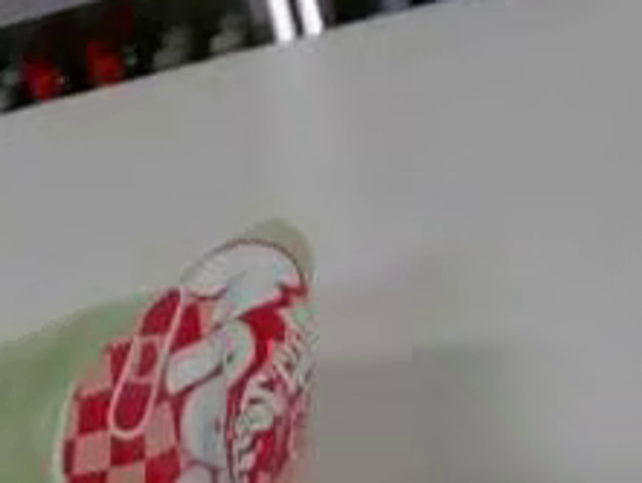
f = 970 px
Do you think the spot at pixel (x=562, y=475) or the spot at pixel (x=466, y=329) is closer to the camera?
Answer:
The spot at pixel (x=562, y=475)
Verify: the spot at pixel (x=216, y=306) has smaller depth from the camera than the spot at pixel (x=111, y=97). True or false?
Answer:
True
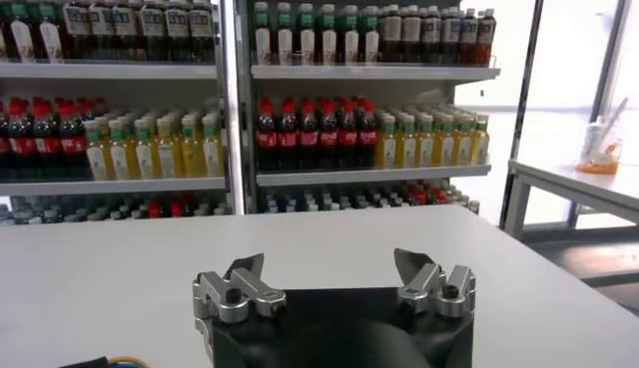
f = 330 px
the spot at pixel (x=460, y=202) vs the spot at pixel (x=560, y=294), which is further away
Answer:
The spot at pixel (x=460, y=202)
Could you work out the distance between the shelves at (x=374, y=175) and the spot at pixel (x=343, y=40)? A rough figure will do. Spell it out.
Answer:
Forty-seven centimetres
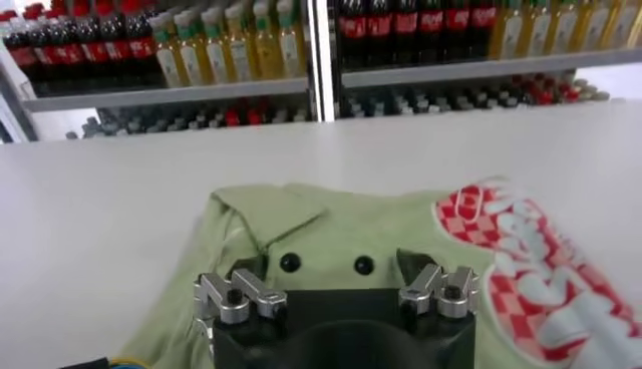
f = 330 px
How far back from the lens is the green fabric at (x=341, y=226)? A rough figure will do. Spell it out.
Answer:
Twenty-seven centimetres
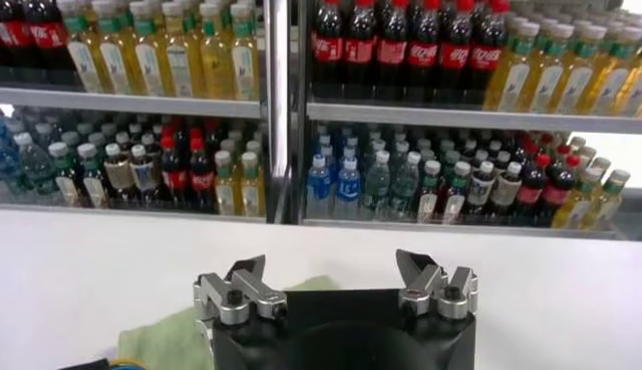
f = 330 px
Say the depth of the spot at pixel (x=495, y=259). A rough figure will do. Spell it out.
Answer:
Twenty-nine centimetres
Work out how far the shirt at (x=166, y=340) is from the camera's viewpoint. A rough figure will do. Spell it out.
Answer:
Twenty-one centimetres
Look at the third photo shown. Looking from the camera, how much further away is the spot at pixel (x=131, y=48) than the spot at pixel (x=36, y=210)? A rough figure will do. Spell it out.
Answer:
Sixty centimetres
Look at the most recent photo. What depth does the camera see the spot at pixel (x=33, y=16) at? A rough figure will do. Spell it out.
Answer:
Seventy centimetres
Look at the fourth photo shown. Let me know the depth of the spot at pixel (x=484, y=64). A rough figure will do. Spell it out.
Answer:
Seventy-four centimetres
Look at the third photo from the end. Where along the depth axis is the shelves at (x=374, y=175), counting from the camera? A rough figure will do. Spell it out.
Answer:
One hundred nineteen centimetres
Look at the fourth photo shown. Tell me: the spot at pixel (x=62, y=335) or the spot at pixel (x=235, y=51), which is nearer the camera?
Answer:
The spot at pixel (x=62, y=335)
